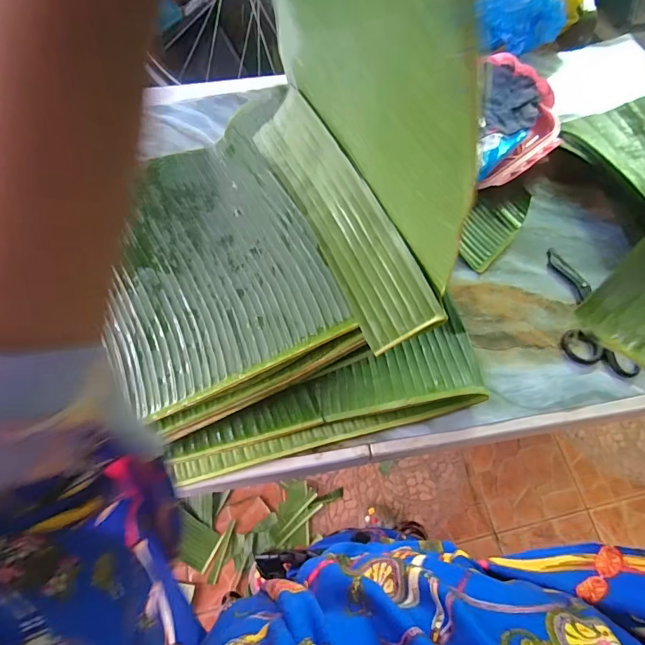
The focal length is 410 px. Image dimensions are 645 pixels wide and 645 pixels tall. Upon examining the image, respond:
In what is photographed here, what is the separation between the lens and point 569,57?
0.77 m

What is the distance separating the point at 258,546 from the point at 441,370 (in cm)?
99.0

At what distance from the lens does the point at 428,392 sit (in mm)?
419

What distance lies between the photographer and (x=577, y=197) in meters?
0.57

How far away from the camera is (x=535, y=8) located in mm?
604

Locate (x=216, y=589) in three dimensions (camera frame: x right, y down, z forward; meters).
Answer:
(-0.293, 0.737, 1.118)

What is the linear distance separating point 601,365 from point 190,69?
0.88 metres

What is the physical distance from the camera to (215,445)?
42.1 cm

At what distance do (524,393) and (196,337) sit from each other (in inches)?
14.24

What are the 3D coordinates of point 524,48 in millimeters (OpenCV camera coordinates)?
(323, -439, 649)

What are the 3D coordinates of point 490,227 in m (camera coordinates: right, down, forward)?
(0.227, -0.129, 0.548)

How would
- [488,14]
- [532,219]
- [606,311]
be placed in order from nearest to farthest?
[606,311] → [532,219] → [488,14]

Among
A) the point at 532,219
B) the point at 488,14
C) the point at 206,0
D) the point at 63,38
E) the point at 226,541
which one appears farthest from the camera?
the point at 226,541

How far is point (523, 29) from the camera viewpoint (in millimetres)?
634

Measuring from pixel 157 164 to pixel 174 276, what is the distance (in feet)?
0.58

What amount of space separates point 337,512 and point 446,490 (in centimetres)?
34.5

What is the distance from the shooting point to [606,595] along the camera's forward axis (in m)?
0.28

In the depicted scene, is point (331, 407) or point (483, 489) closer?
point (331, 407)

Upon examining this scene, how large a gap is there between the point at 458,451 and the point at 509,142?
3.265ft

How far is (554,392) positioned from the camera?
1.487 ft

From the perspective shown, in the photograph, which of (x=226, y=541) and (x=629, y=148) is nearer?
(x=629, y=148)

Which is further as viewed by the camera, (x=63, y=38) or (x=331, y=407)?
(x=331, y=407)

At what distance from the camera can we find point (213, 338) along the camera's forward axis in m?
0.43
